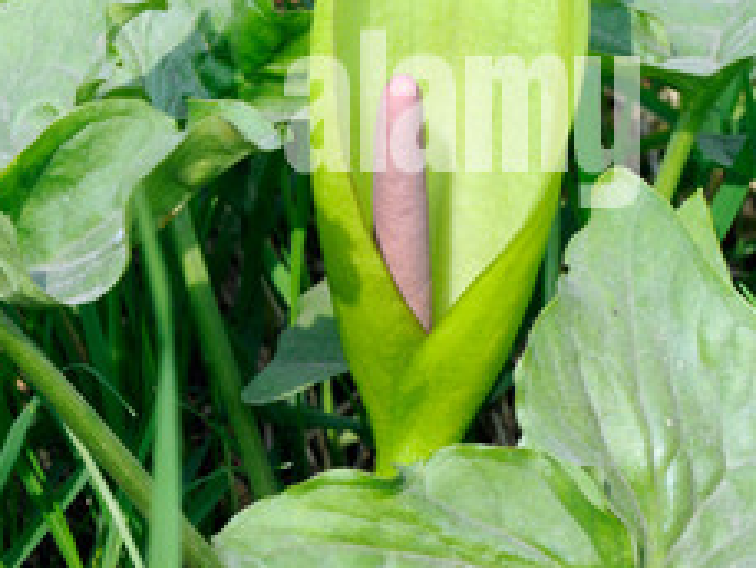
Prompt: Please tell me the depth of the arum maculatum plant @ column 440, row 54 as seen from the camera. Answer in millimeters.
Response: That's 514 mm.

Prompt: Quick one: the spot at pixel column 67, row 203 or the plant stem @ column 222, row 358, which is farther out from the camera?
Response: The plant stem @ column 222, row 358 is farther.

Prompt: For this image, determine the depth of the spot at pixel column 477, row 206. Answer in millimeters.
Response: The depth is 515 mm.

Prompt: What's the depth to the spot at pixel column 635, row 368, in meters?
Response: About 0.48 m from the camera.

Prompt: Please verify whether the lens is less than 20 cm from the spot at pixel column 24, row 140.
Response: No

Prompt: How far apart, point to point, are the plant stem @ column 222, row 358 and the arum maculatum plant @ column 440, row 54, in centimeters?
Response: About 7 cm.

